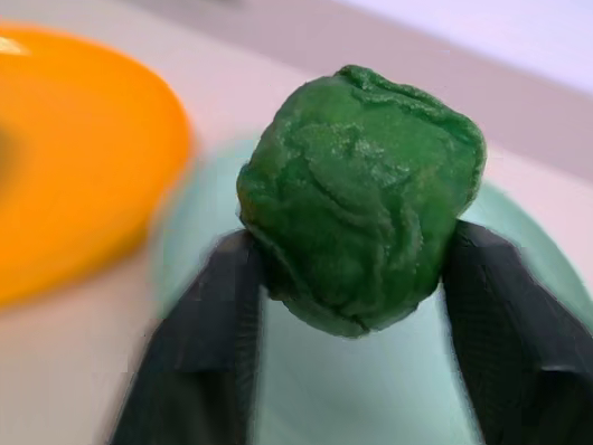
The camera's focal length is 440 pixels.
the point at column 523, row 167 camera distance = 32.7 centimetres
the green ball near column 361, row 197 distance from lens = 7.8 centimetres
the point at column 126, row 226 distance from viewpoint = 18.4 centimetres
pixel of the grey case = no grey case visible
